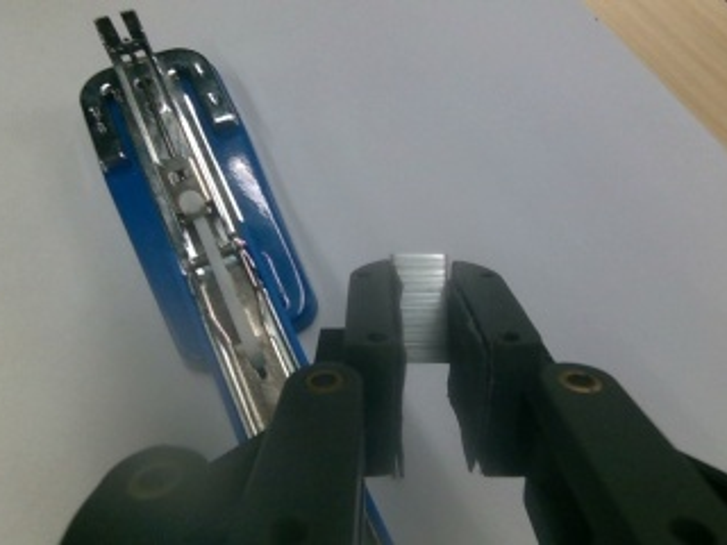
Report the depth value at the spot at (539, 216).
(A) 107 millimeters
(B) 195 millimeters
B
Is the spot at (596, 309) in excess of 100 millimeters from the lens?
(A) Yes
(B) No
A
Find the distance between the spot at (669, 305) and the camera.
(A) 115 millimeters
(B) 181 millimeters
B
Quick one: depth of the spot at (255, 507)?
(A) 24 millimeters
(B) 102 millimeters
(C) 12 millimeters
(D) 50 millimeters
D
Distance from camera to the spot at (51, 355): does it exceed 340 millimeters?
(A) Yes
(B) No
B
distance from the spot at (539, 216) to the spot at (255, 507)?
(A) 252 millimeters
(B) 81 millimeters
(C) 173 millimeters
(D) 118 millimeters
C
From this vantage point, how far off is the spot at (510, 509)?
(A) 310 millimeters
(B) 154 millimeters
B
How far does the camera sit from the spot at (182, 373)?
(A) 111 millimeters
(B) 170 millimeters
B
